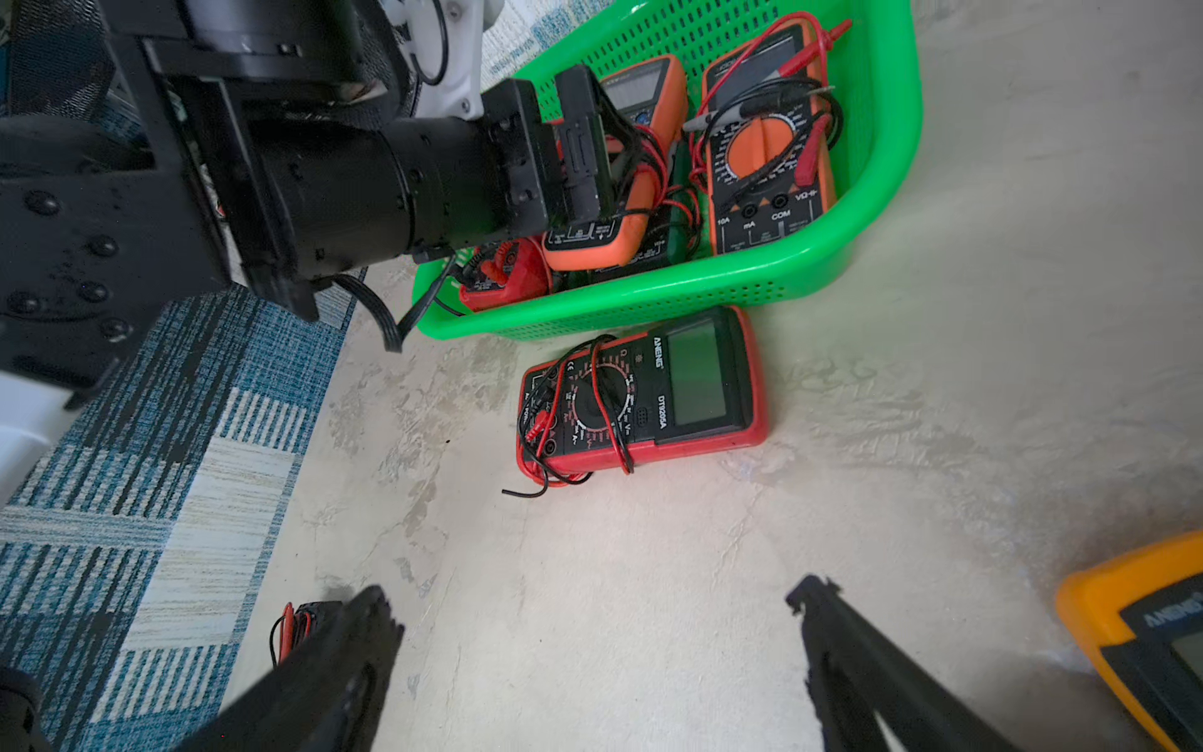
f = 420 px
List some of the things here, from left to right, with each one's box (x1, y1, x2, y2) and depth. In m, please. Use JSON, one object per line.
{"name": "blue woven rug", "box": [0, 288, 352, 752], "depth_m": 0.540}
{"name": "green plastic basket", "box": [420, 0, 922, 340], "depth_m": 0.201}
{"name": "red multimeter", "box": [459, 238, 549, 312], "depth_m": 0.328}
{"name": "red multimeter", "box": [518, 306, 768, 476], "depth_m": 0.270}
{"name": "orange multimeter", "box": [703, 20, 836, 254], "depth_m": 0.285}

